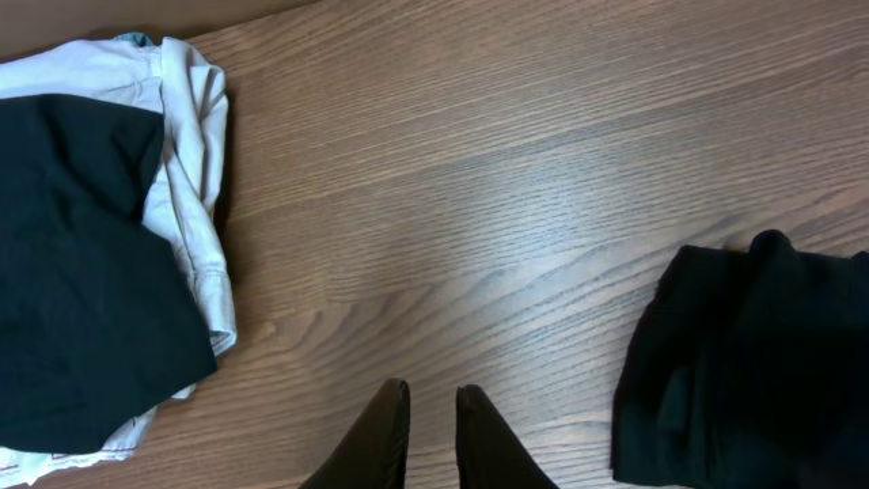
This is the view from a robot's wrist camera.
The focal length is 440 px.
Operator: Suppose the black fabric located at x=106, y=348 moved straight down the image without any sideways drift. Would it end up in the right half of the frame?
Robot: no
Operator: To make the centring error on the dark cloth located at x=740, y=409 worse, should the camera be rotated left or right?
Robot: left
